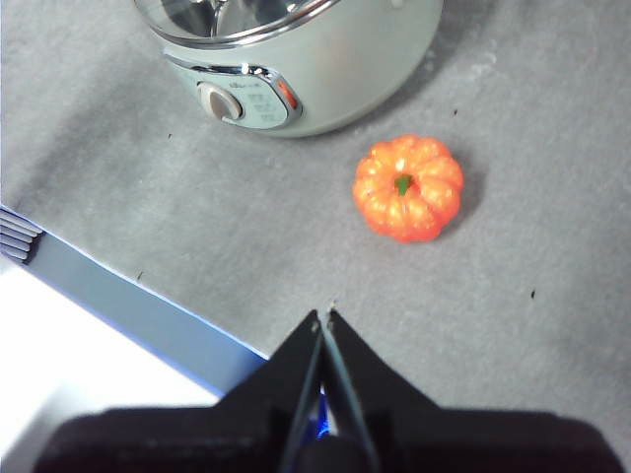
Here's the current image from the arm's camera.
Measured sideways from the fingers, the position of the pumpkin at [409, 188] is 63 millimeters to the right.
To be level with the pumpkin at [409, 188], the gripper must still advance 196 millimeters.
